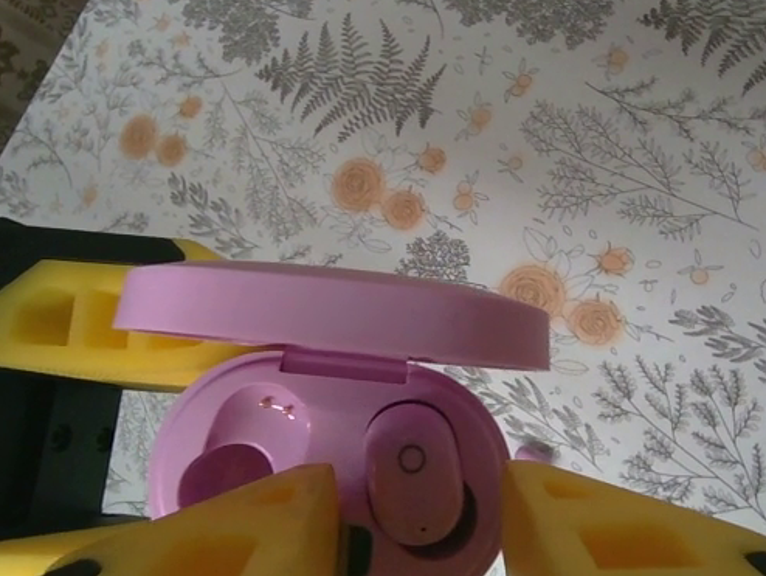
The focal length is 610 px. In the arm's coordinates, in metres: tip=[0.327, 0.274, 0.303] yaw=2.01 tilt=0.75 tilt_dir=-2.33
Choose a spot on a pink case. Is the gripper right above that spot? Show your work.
Pink case: pixel (338, 398)
Spot straight below the gripper: (418, 489)
Offset right in the picture ≈ -0.012 m
Offset up in the picture ≈ 0.014 m
Picture right, in the arm's axes = (cos(yaw), sin(yaw)) = (cos(2.01), sin(2.01)) = (-0.425, 0.905)
Picture up, in the arm's axes = (-sin(yaw), cos(yaw)) = (-0.905, -0.425)
Move = offset right · picture right + offset up · picture up = -0.012 · (-0.425, 0.905) + 0.014 · (-0.905, -0.425) = (-0.008, -0.017) m
Target = tip + move = (0.327, 0.274) + (-0.008, -0.017) = (0.319, 0.257) m
Distance to move = √((-0.008)² + (-0.017)²) = 0.019 m
Lined up (within 0.02 m)? 0.019 < 0.02, so yes
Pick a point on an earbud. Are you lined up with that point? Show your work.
Earbud: pixel (411, 449)
Spot straight below the gripper: (418, 489)
Offset right in the picture ≈ -0.001 m
Offset up in the picture ≈ 0.006 m
Picture right, in the arm's axes = (cos(yaw), sin(yaw)) = (cos(2.01), sin(2.01)) = (-0.425, 0.905)
Picture up, in the arm's axes = (-sin(yaw), cos(yaw)) = (-0.905, -0.425)
Move = offset right · picture right + offset up · picture up = -0.001 · (-0.425, 0.905) + 0.006 · (-0.905, -0.425) = (-0.005, -0.003) m
Target = tip + move = (0.327, 0.274) + (-0.005, -0.003) = (0.322, 0.271) m
Distance to move = √((-0.005)² + (-0.003)²) = 0.006 m
Lined up (within 0.02 m)? 0.006 < 0.02, so yes
